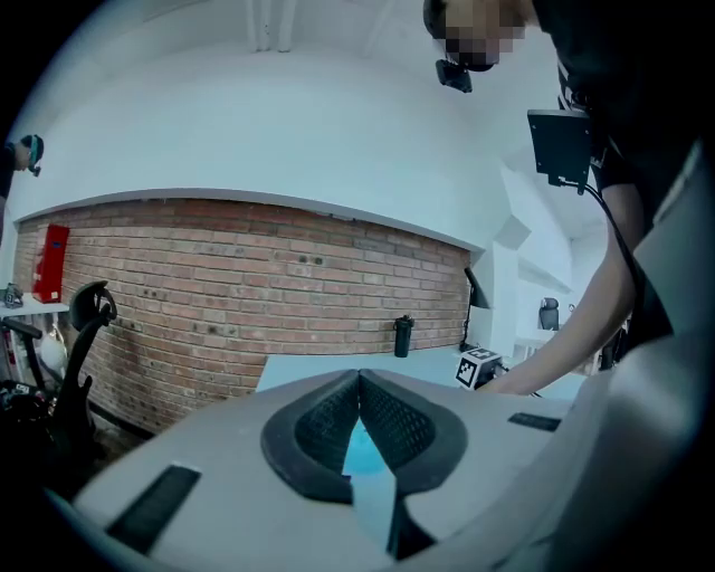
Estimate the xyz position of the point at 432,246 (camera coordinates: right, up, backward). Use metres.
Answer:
(0.479, 0.232, -0.981)

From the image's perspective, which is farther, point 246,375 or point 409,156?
point 409,156

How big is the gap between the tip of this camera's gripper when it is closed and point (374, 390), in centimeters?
2.8

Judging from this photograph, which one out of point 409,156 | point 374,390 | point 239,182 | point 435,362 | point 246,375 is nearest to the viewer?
point 374,390

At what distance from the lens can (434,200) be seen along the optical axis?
0.825 metres

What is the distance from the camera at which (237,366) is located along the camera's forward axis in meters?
0.613

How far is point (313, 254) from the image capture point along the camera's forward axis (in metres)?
0.749

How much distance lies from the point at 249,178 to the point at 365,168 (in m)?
0.509

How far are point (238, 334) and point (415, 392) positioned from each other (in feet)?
2.598

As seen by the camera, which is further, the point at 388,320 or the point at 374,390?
the point at 388,320

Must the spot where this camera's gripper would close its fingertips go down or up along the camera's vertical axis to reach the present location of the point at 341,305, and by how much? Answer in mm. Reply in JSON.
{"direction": "down", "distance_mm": 50}

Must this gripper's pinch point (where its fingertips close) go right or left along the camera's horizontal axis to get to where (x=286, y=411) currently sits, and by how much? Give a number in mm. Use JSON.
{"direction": "left", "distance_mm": 35}

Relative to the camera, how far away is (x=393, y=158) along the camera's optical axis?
2.471 feet

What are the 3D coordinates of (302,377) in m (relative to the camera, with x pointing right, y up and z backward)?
(-0.183, -0.321, -0.520)

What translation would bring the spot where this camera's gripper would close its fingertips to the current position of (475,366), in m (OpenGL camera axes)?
(0.224, -0.109, -0.157)

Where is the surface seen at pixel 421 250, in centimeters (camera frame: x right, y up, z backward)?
(39.0, 19.4, -95.0)

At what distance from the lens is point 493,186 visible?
2.860ft

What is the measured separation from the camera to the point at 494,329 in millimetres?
888

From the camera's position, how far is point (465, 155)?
956mm

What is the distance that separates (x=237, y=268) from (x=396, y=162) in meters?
0.924

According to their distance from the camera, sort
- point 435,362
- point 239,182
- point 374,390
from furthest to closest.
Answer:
1. point 435,362
2. point 239,182
3. point 374,390

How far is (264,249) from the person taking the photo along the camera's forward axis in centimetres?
67.9

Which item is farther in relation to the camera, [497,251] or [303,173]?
[497,251]

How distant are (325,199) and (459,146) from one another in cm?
118.8

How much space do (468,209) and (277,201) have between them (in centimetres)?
110.5

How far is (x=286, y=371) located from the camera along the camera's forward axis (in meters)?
0.544

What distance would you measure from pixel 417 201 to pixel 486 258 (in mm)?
649
